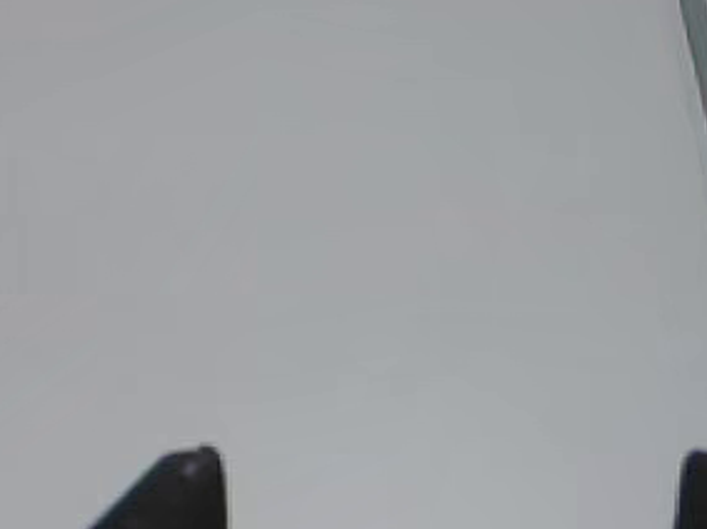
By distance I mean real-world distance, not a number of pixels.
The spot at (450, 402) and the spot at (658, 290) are 83 mm apart.
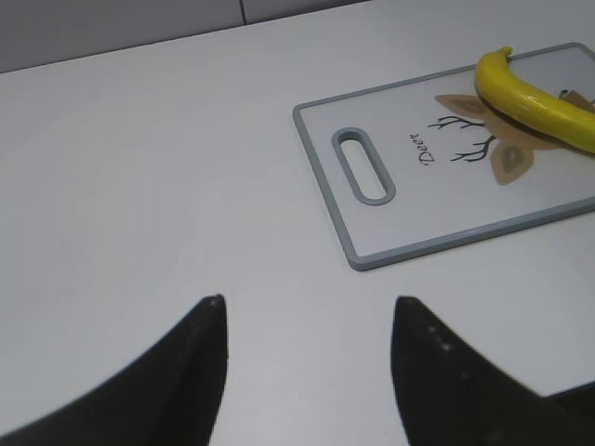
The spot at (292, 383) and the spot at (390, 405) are 71 mm apart.
